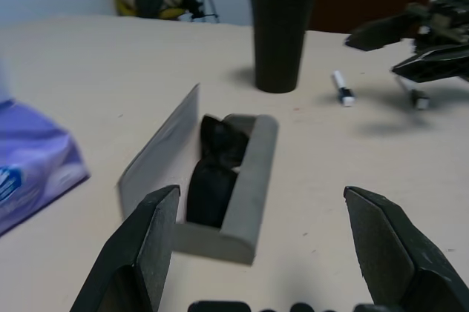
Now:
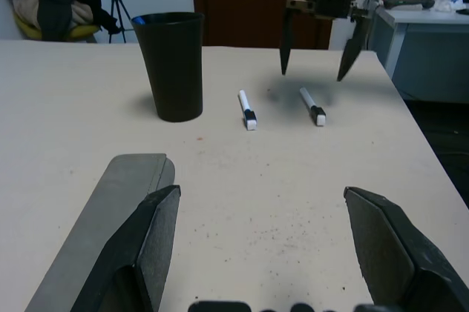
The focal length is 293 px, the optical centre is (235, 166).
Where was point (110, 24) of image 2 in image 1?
[194, 8]
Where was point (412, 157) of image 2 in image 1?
out of view
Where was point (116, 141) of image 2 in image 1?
[218, 104]
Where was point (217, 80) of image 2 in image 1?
[308, 60]
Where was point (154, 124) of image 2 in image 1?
[251, 94]
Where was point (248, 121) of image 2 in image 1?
[345, 98]
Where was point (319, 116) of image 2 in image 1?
[420, 100]
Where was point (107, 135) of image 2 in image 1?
[210, 99]
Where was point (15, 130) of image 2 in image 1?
[131, 88]
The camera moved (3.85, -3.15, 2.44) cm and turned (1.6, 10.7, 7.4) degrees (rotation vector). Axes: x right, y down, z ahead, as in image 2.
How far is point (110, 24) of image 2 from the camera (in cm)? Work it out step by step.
Same point in image 1: (194, 8)
Lens distortion: small
Without the rotation = (194, 8) rotated by (-1.6, -10.7, -7.4) degrees = (116, 21)
Shift in x = 116 - 110 = 6 px, too small to triangulate
Depth by eye ≈ 158.0 cm
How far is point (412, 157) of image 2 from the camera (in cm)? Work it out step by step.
Same point in image 1: out of view, so can't triangulate
Depth by eye ≈ 29.0 cm
